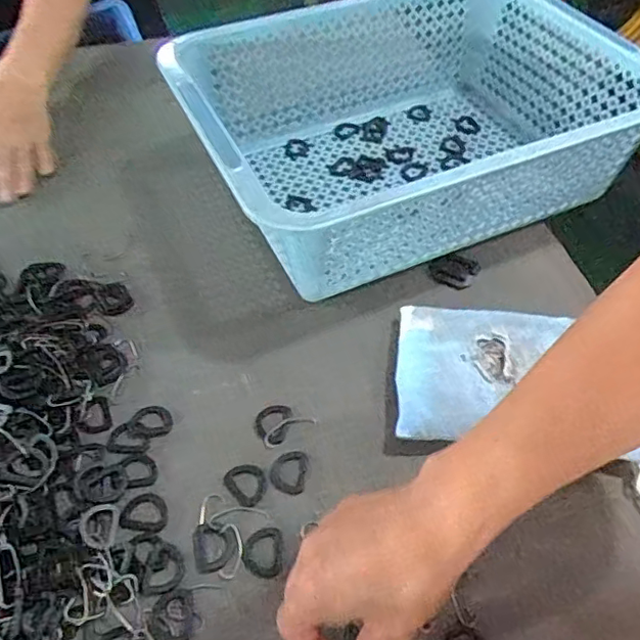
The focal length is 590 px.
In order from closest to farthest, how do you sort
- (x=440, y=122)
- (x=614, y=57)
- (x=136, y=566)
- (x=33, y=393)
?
1. (x=136, y=566)
2. (x=33, y=393)
3. (x=614, y=57)
4. (x=440, y=122)

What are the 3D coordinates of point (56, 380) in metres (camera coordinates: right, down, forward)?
(-0.195, 0.045, 0.439)

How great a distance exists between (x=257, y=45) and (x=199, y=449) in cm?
39.6

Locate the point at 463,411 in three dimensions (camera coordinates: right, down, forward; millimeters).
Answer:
(98, 62, 405)

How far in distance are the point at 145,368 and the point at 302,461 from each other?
0.479ft

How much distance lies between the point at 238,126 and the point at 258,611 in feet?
1.528

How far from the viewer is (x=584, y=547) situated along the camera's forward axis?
368mm

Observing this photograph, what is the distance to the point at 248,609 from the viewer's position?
0.350 metres

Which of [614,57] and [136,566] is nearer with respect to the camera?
[136,566]

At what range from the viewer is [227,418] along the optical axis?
433mm

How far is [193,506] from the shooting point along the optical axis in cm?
39.0

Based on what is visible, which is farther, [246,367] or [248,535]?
[246,367]

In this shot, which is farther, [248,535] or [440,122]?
[440,122]

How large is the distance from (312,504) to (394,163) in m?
0.374

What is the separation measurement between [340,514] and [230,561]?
0.097 metres

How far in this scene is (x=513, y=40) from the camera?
64.4 cm

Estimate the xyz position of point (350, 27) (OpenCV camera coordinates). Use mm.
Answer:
(31, -303, 614)

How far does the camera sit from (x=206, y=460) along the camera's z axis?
0.411 meters

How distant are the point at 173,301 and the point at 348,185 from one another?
21.3 cm

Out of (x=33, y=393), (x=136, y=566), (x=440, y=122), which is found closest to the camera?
(x=136, y=566)

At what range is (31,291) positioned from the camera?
1.651ft

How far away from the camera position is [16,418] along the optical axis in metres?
0.412

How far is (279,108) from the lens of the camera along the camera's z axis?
0.631m
